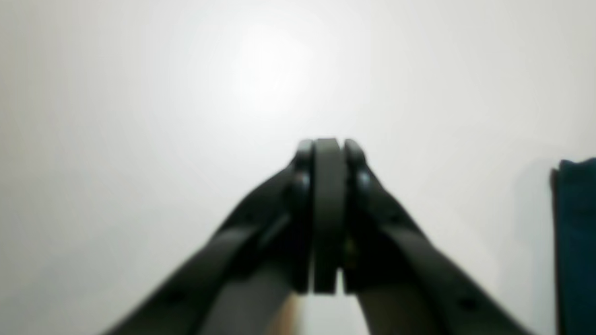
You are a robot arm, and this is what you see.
### Work out whether the surface at x=128, y=124 or the surface at x=458, y=50 is the more distant one.
surface at x=458, y=50

### What's the depth to the surface at x=462, y=196 (mm)? Leave out the unit.
181

### From this vantage point, how far off is the surface at x=376, y=123 (mm)? Leave out the unit.
182

### The surface at x=462, y=196 is how far from the surface at x=473, y=173 (mm)? Leave out the unit.
15

### How far away from the viewer does the surface at x=473, y=173 sit (mm)? Leave out the unit.
186

